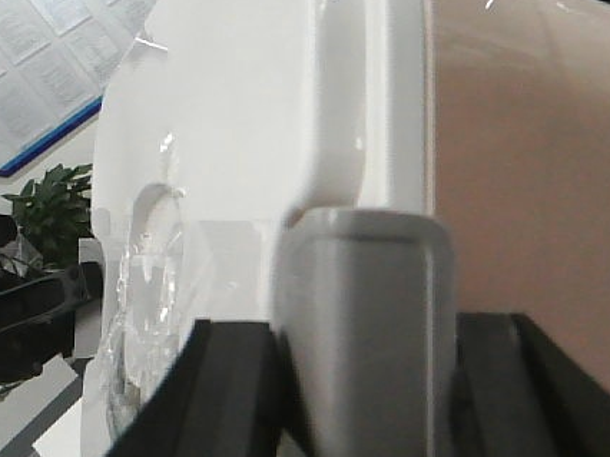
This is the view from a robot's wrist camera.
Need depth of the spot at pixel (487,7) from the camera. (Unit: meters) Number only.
0.151
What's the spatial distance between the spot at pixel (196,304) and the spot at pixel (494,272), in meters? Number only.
0.068
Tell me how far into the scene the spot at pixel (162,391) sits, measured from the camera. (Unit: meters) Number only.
0.094
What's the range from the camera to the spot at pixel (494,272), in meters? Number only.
0.150
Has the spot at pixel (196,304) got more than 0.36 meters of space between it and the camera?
no
